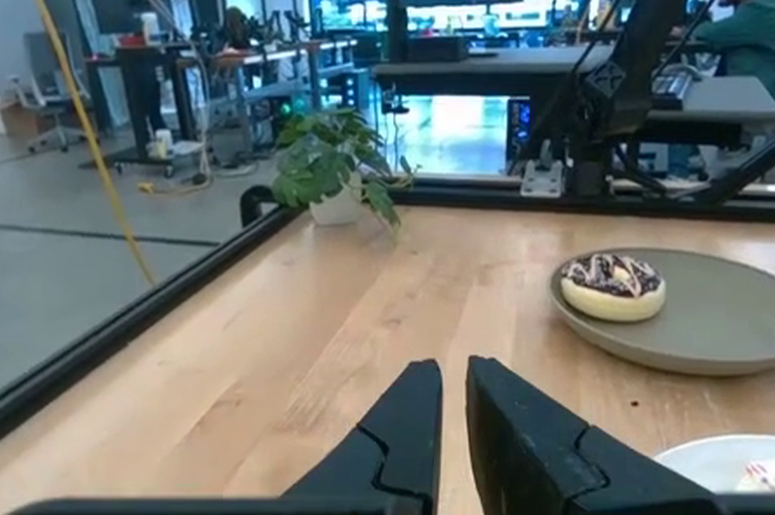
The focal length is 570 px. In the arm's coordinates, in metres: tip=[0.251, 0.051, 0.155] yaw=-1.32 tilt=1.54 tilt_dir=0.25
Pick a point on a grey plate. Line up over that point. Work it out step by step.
Grey plate: pixel (704, 319)
Where the gripper would land: below the picture
Offset right in the picture: about 0.226 m
Offset up in the picture: about 0.298 m
Picture right, in the arm's axes = (cos(yaw), sin(yaw)) = (cos(-1.32), sin(-1.32)) = (0.248, -0.969)
Picture up, in the arm's axes = (-sin(yaw), cos(yaw)) = (0.969, 0.248)
Move = offset right * picture right + offset up * picture up = 0.226 * (0.248, -0.969) + 0.298 * (0.969, 0.248) = (0.345, -0.145) m
Target = tip + move = (0.251, 0.051) + (0.345, -0.145) = (0.596, -0.094) m
Length of the move = sqrt(0.345^2 + (-0.145)^2) = 0.374 m
Lined up before moving (within 0.02 m)? 0.374 >= 0.02, so no
